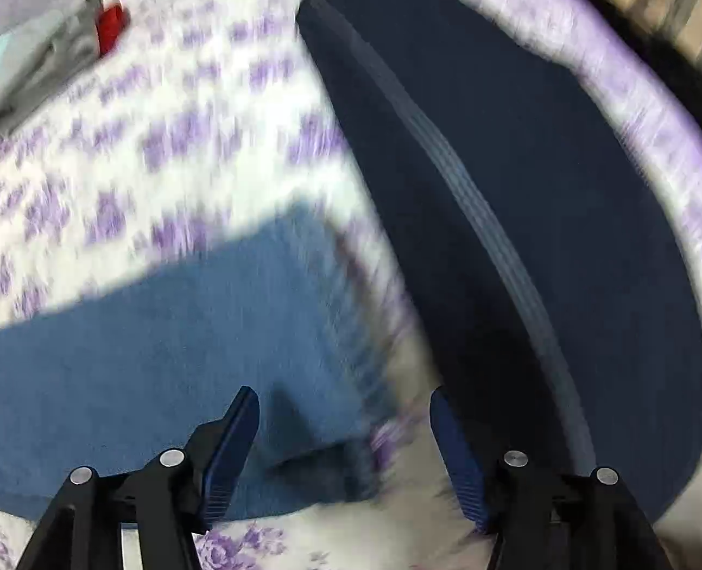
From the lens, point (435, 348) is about 16 centimeters away.
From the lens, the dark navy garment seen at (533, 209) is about 18 centimeters away.
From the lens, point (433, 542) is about 13 centimeters away.
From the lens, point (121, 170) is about 21 centimeters away.
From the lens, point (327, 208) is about 19 centimeters away.
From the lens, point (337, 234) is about 18 centimeters away.
